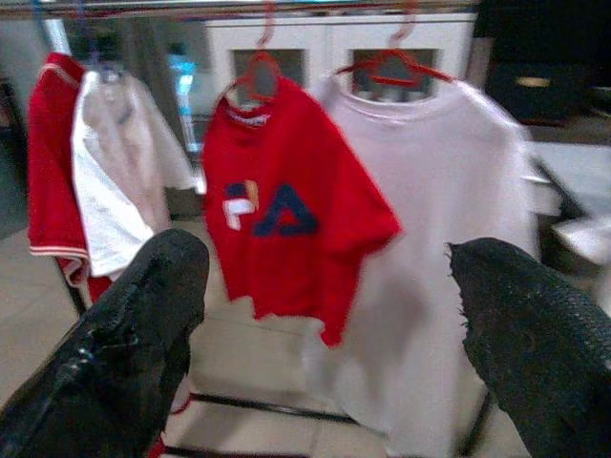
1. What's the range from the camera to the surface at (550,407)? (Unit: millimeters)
Its depth is about 67 mm.
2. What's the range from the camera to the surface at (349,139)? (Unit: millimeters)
Its depth is about 571 mm.
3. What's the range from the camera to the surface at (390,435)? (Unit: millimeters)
Its depth is about 811 mm.
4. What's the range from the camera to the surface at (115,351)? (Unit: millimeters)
Its depth is about 64 mm.
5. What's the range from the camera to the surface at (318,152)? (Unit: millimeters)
Its depth is about 484 mm.
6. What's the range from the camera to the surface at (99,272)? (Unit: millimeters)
Its depth is about 519 mm.
